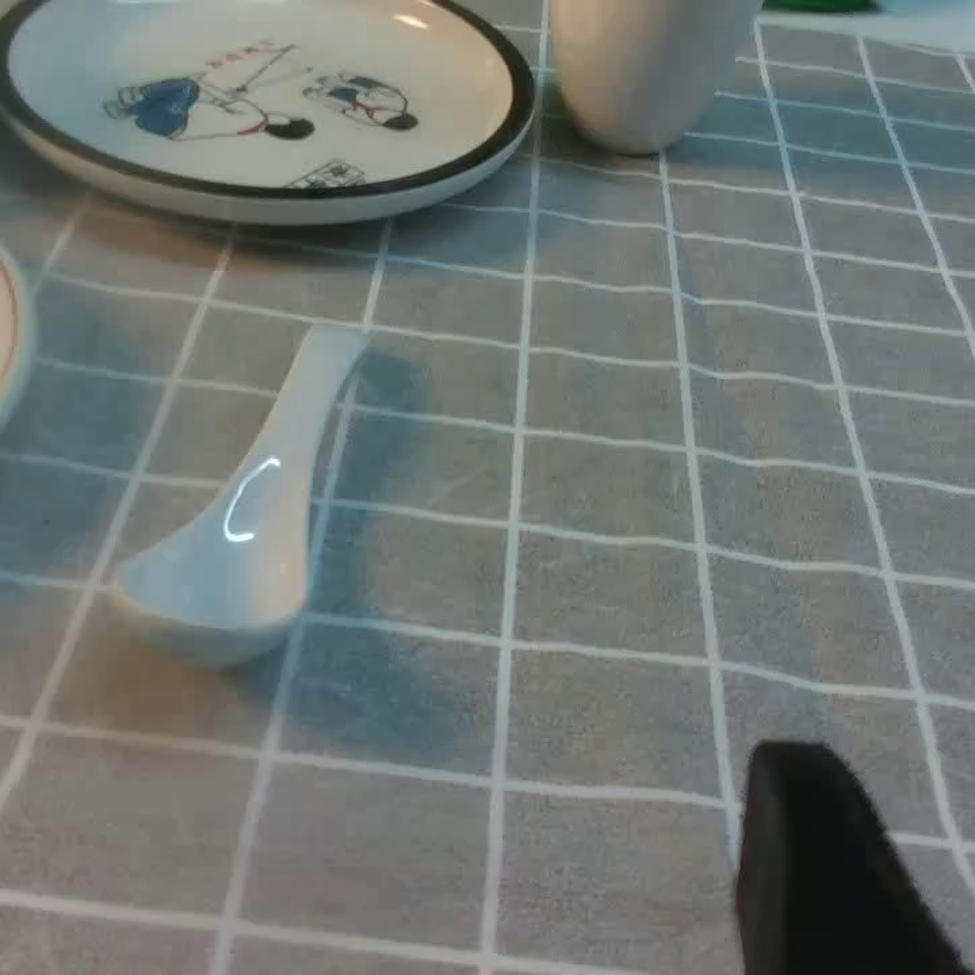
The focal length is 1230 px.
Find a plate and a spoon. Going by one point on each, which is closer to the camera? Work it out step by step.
Plate: pixel (240, 110), depth ≈ 43.0 cm
Spoon: pixel (215, 587), depth ≈ 25.8 cm
Comparison: 25.8 < 43.0
Answer: spoon
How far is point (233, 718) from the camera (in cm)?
25.8
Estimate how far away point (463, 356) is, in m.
0.36
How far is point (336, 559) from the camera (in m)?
0.29
